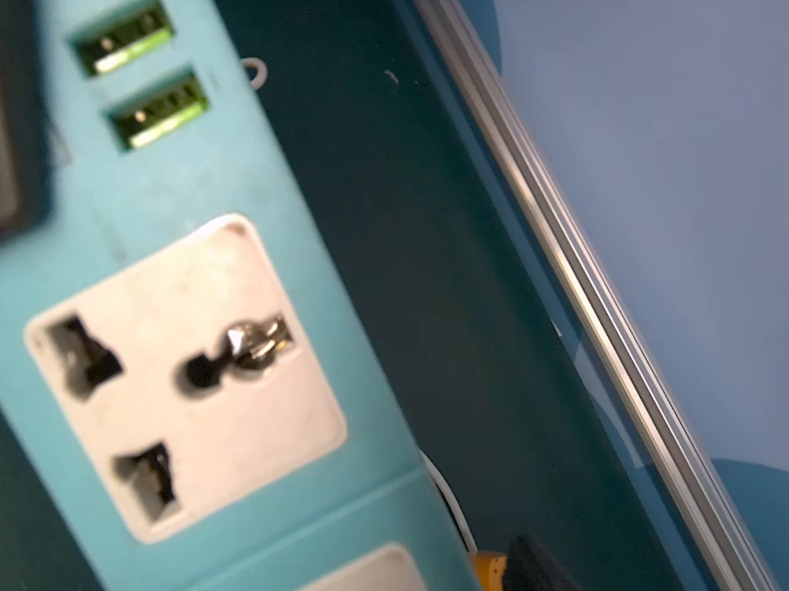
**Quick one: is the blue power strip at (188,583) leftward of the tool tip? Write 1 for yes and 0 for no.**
1

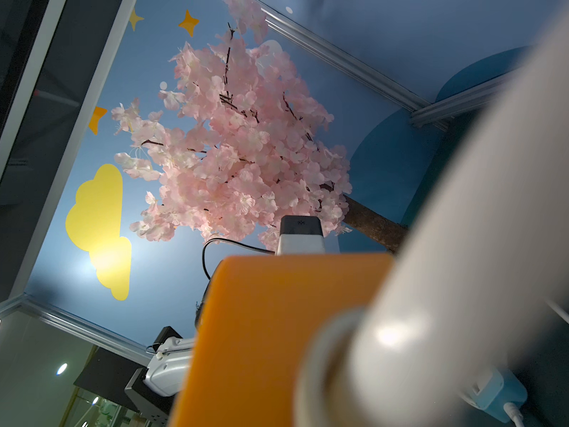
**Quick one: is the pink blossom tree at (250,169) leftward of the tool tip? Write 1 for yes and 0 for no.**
1

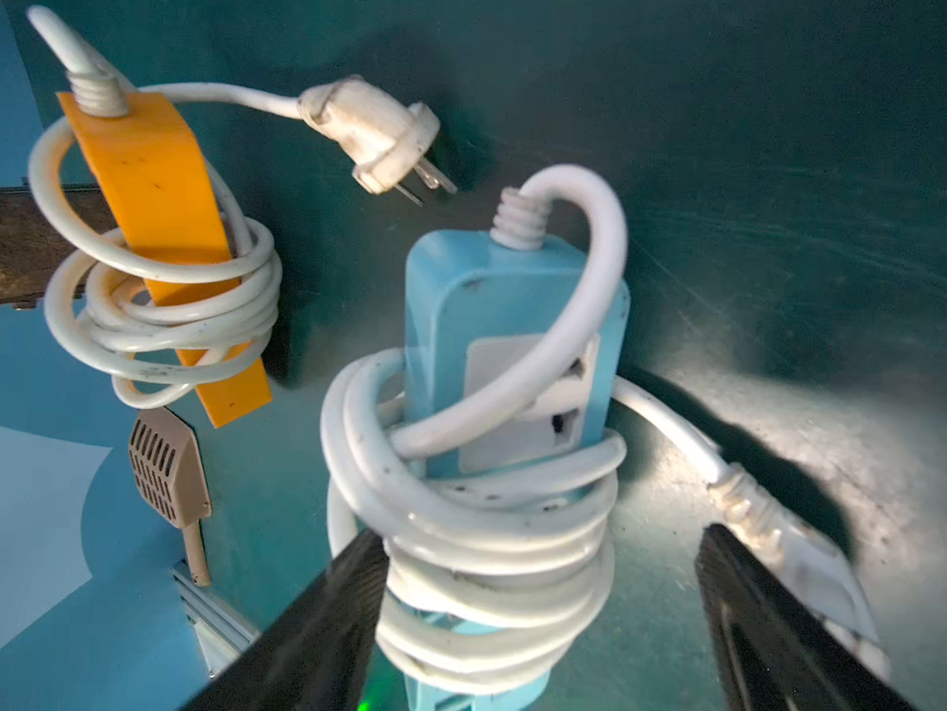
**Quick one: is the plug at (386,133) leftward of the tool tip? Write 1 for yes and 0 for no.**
1

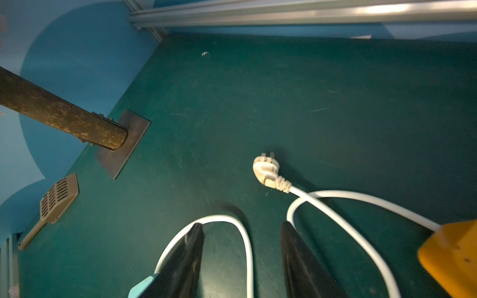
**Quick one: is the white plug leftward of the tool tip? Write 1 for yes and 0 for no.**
0

